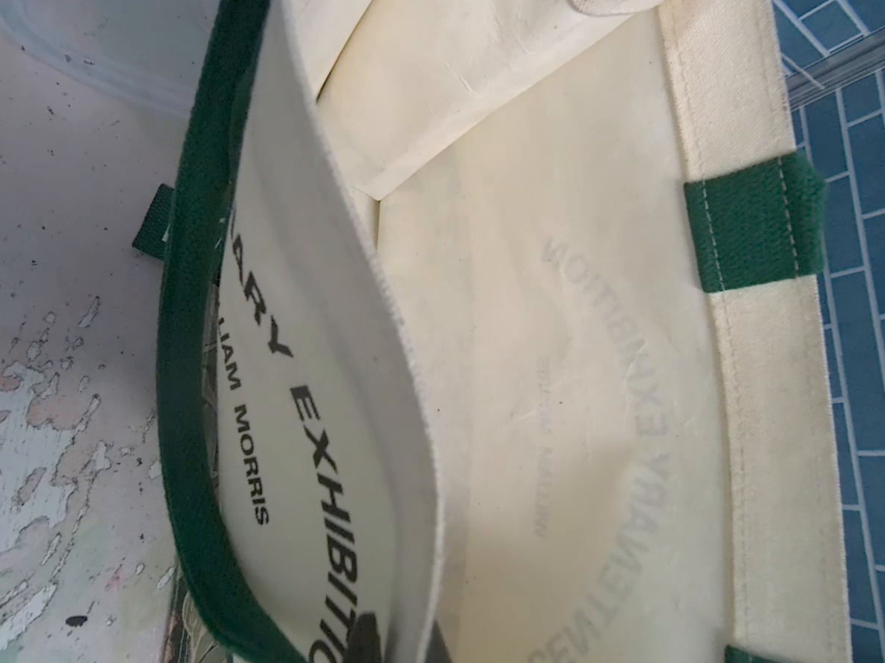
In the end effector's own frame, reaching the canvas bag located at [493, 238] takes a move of 0.047 m to the right, 0.008 m up and 0.184 m forward.
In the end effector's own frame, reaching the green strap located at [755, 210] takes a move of 0.117 m to the right, 0.044 m up and 0.100 m forward.
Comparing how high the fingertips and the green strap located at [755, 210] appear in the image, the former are lower.
